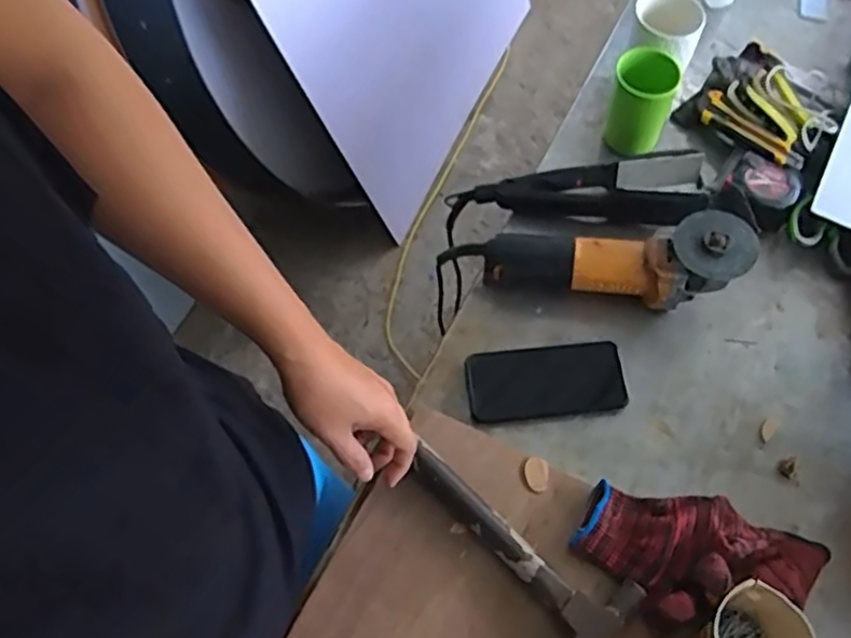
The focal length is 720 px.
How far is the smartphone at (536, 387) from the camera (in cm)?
76.4
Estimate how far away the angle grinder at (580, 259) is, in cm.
79.6
